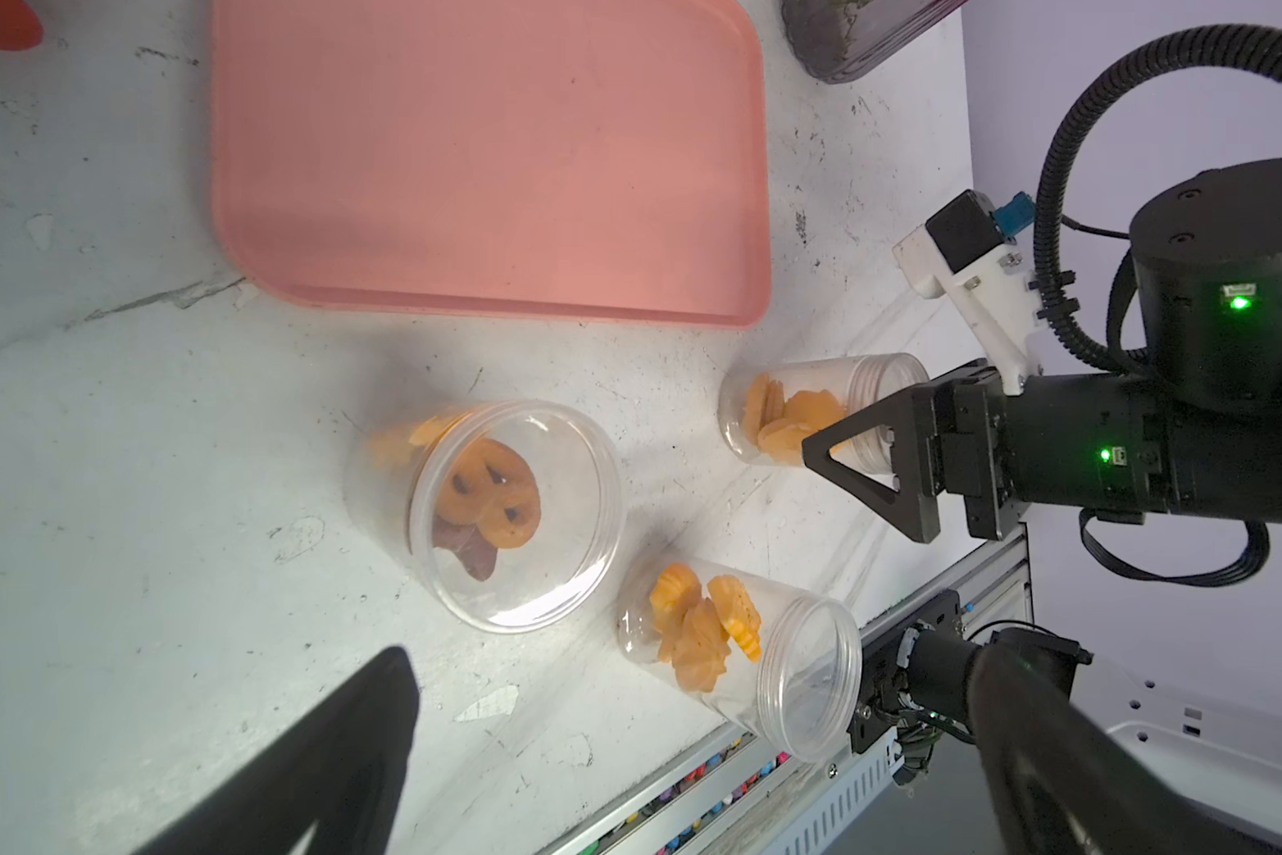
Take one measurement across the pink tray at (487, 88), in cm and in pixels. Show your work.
Actual size ≈ 31.9 cm
Opposite edges: (212, 104), (763, 104)
Apparent size = 763 − 212 = 551 px
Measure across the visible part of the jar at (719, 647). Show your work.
Actual size ≈ 13.7 cm
Opposite edges: (617, 613), (858, 693)
Apparent size = √((858 − 617)² + (693 − 613)²) = 254 px
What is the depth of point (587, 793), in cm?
30.5
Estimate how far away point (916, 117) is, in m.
0.592
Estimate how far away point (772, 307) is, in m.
0.425
